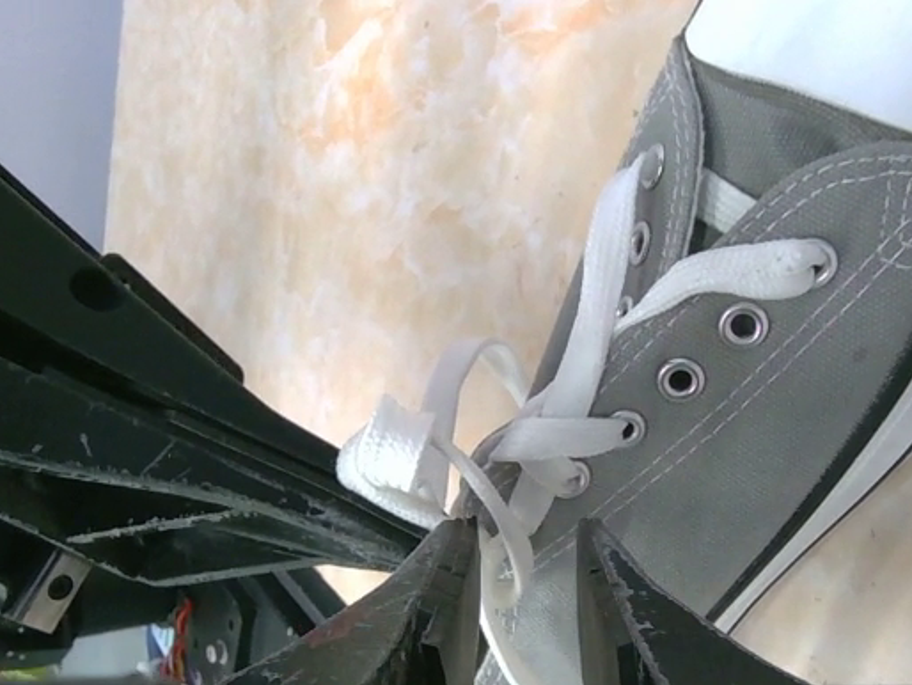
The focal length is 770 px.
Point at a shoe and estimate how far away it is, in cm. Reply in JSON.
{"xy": [833, 204], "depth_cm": 13.6}
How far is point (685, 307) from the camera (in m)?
0.15
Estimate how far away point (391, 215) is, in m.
0.31
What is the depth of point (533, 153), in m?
0.25
